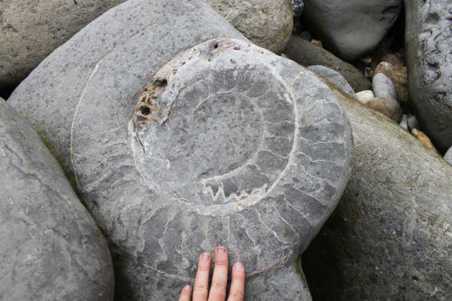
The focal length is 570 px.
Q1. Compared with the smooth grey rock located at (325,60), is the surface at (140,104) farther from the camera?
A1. no

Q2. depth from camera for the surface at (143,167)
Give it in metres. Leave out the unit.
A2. 0.411

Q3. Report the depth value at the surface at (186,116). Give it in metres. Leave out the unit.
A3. 0.419

